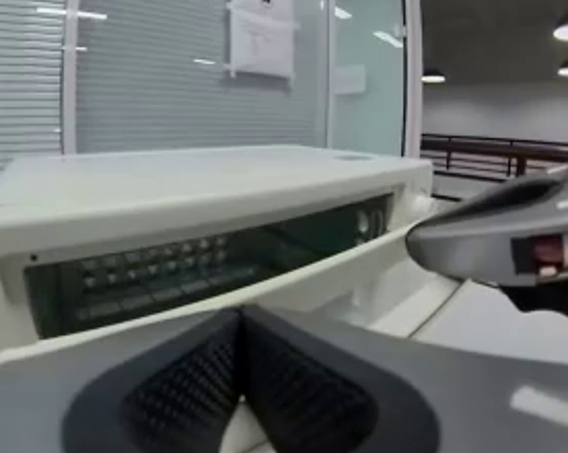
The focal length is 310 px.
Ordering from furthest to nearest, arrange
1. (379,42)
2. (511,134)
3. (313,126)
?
(511,134)
(379,42)
(313,126)

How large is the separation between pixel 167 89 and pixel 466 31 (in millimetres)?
5622

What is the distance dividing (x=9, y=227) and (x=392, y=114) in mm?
2092

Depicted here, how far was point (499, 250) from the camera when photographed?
0.146 meters

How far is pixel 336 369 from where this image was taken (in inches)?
3.03

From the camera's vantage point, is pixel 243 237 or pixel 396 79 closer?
pixel 243 237

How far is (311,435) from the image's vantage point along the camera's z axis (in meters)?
0.084

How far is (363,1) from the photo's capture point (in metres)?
1.461

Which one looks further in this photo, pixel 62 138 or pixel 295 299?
pixel 62 138

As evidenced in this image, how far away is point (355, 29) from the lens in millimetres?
1457

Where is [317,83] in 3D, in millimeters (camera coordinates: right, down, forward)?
(165, -618, 1270)

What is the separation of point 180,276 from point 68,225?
0.331 m

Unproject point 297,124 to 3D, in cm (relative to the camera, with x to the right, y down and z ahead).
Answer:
(6.4, -42.0, 124.8)

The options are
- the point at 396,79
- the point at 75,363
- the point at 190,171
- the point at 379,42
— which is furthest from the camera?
the point at 396,79

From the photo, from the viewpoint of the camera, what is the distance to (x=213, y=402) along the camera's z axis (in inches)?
3.75

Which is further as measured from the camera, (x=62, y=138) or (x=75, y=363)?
(x=62, y=138)

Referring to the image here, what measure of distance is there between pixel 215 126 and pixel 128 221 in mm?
921

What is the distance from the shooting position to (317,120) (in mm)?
1329

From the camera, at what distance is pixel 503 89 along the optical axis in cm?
467.4

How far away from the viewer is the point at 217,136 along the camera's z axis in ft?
3.274

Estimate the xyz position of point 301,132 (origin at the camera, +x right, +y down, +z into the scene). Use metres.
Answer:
(0.081, -0.392, 1.278)

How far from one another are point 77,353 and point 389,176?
0.908 ft

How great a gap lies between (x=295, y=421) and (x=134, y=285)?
36.5 centimetres
